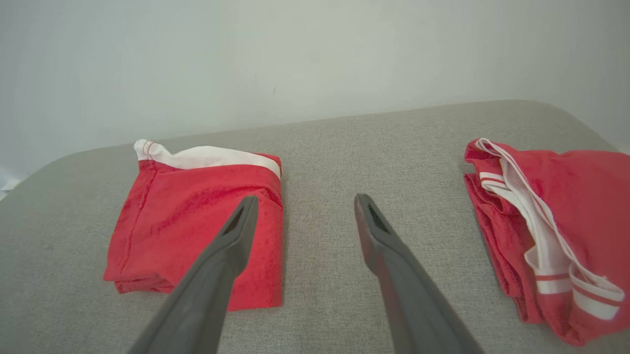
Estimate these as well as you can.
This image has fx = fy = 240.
Depth-wise, how much farther is the point at (x=178, y=270) than the point at (x=378, y=250)? A rough figure will do. Write numbers in words.
Answer: Twelve centimetres
Answer this for the image: the point at (x=277, y=250) closer to the camera than the point at (x=576, y=83)?
Answer: Yep
Need to know the nearer one: the point at (x=78, y=309) or the point at (x=240, y=222).
Answer: The point at (x=240, y=222)
Range to the point at (x=399, y=281)? A rough figure will do. Write numbers in words.
Answer: Seven centimetres
What distance is there between the point at (x=399, y=281) and the point at (x=78, y=309)? A rough figure will do. Write numbers in words.
Answer: Thirty-two centimetres
